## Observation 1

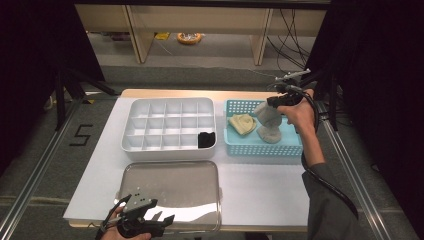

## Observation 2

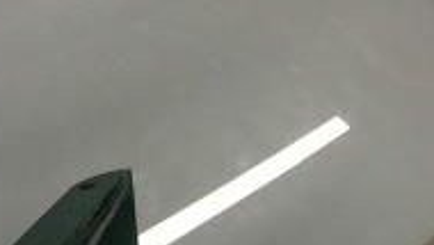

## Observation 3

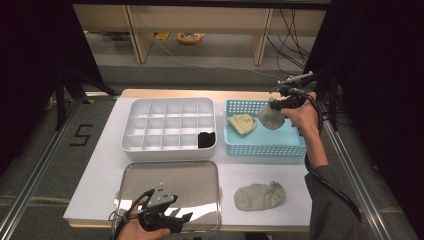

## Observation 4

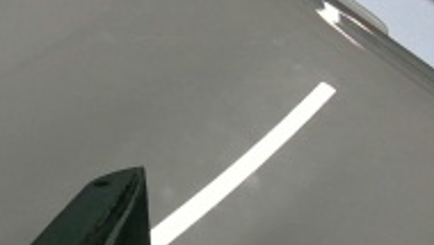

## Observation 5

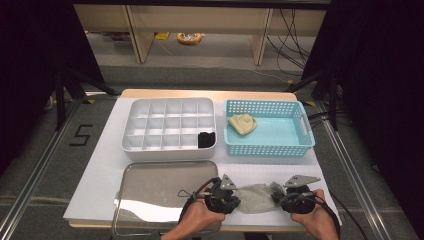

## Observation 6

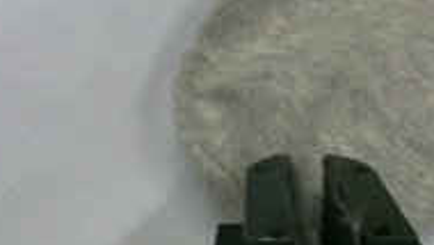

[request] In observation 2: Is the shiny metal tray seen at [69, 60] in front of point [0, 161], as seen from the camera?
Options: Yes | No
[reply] No
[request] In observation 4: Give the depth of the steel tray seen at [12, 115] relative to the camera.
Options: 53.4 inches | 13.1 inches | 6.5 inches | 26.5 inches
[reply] 6.5 inches
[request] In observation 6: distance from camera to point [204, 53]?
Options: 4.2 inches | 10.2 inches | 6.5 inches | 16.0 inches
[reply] 4.2 inches
